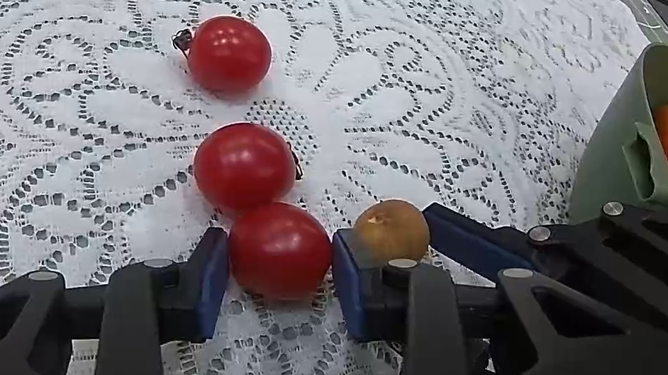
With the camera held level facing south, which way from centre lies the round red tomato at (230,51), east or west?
east
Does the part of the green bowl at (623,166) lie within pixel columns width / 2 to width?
yes
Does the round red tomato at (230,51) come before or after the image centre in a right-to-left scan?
after
